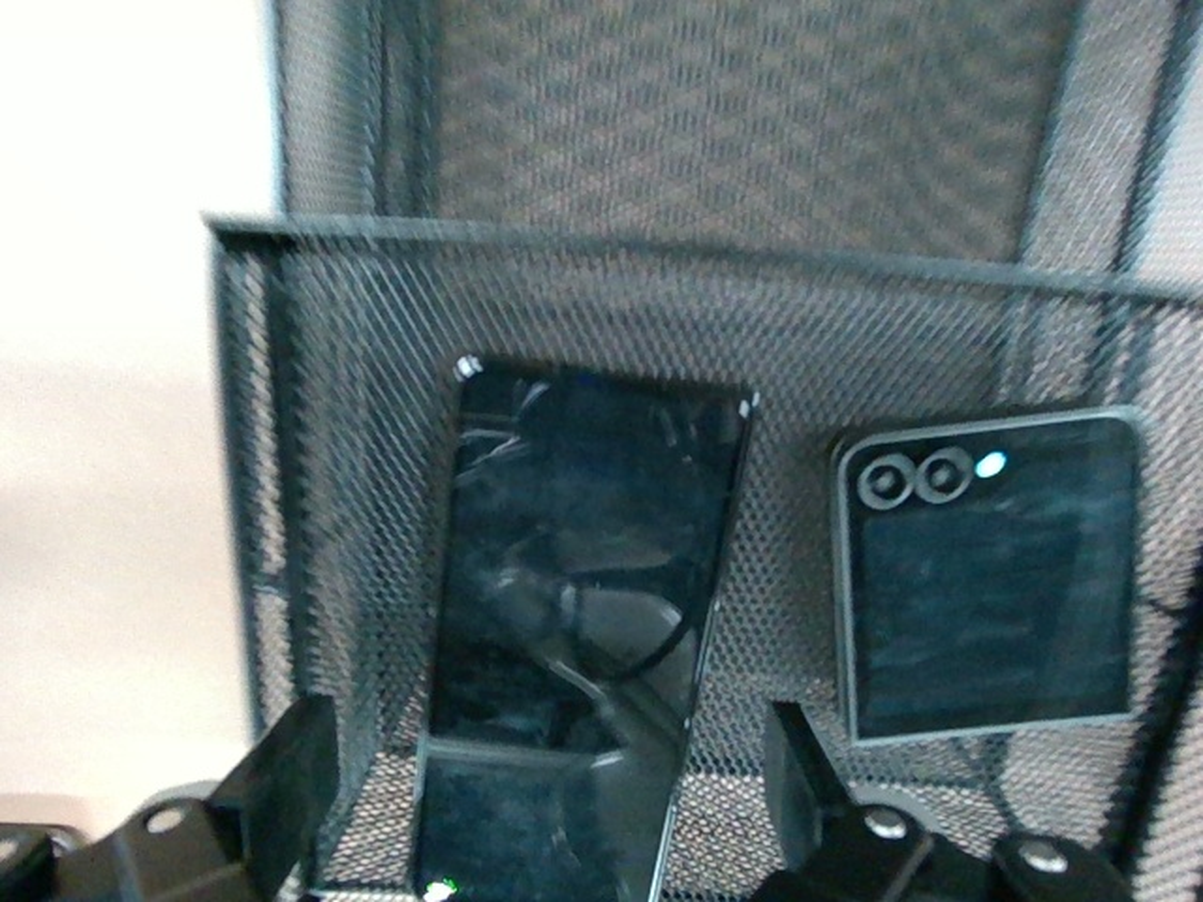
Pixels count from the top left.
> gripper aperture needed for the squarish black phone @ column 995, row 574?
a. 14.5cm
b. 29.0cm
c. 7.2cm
c. 7.2cm
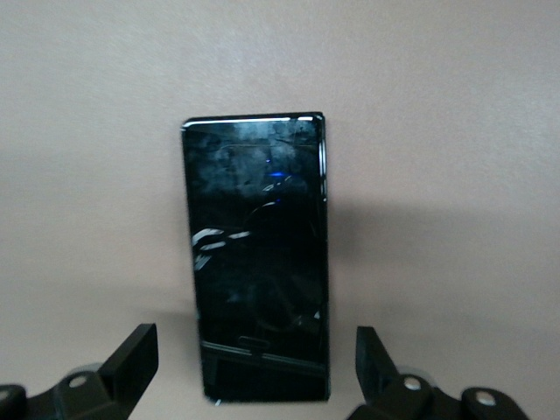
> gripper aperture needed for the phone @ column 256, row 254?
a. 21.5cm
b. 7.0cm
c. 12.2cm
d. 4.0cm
b. 7.0cm
